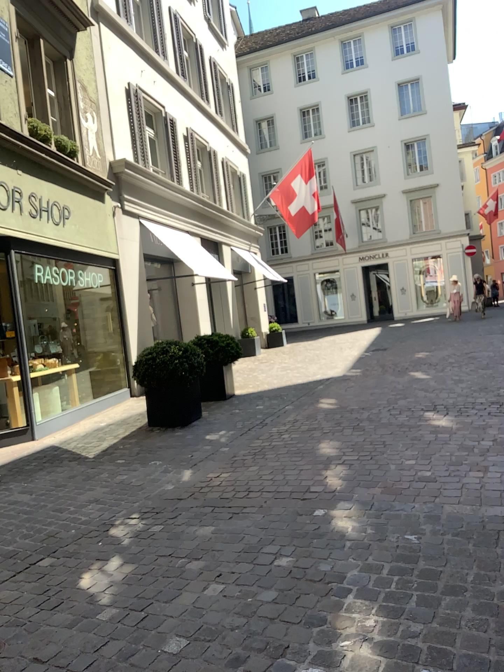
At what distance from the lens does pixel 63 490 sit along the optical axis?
14.5 ft

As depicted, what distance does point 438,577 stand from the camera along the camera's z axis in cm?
245

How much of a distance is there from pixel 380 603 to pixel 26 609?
1.66m

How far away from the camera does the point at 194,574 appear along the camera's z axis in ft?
9.04

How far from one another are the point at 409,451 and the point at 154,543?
7.04ft

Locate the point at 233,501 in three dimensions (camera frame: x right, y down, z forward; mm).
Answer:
(-130, 1121, 3771)

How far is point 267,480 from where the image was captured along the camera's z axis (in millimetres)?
4141

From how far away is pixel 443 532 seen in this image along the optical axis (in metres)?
2.88

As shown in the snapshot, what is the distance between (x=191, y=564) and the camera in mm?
2877

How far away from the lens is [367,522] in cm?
312

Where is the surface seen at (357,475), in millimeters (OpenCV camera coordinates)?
(735, 998, 3980)

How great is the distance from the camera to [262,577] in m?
2.63

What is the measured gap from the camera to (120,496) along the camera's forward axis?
418cm

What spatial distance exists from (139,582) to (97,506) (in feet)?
4.47

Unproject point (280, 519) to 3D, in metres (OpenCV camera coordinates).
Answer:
(0.16, 1.10, 3.33)
